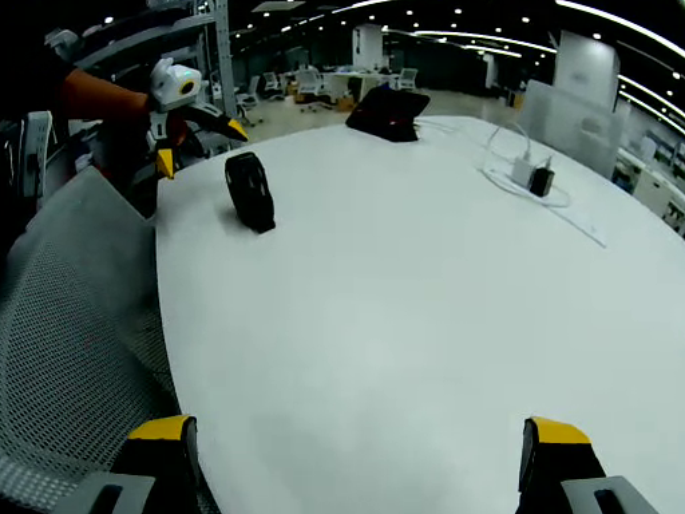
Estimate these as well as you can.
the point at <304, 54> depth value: 471 cm
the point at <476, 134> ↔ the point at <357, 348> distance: 72 cm
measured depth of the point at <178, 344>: 22 cm
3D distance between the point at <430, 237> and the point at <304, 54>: 612 cm
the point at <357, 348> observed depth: 21 cm
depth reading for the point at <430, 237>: 32 cm
